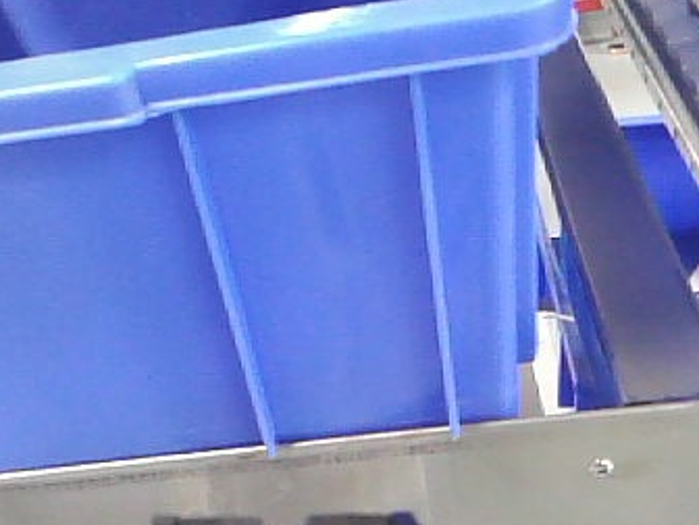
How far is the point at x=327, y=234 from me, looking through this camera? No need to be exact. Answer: 0.31 meters from the camera.
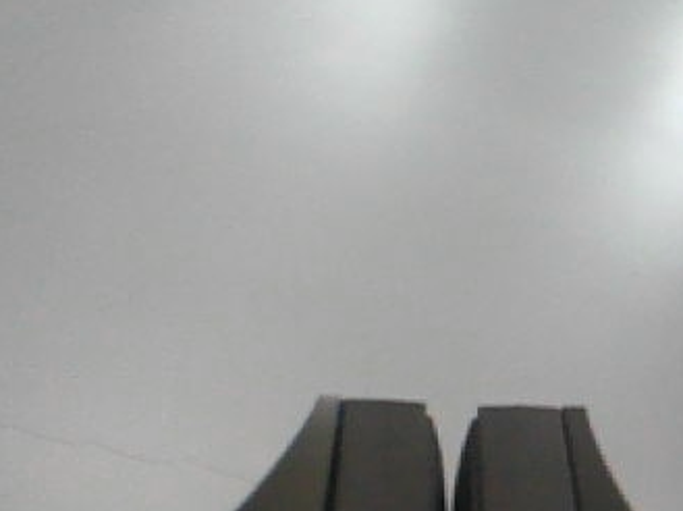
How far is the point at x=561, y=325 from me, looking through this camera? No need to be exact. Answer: 1.55 meters from the camera.
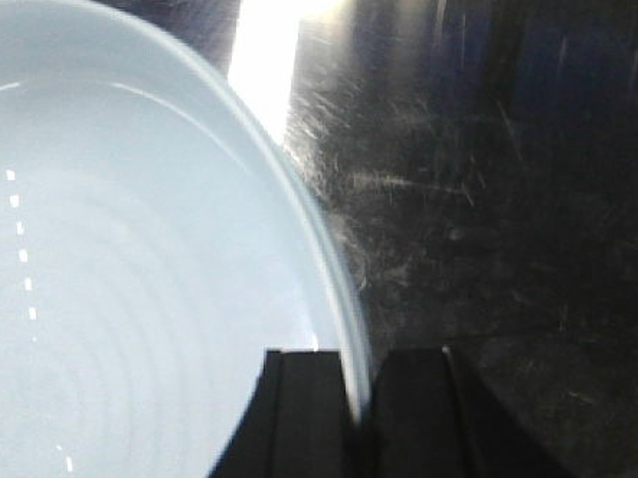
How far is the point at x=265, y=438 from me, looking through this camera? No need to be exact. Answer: 0.09 meters from the camera.
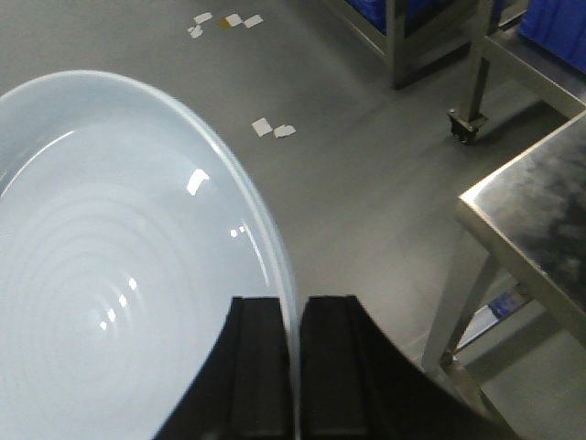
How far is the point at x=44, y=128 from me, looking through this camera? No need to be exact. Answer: 0.17 meters from the camera.
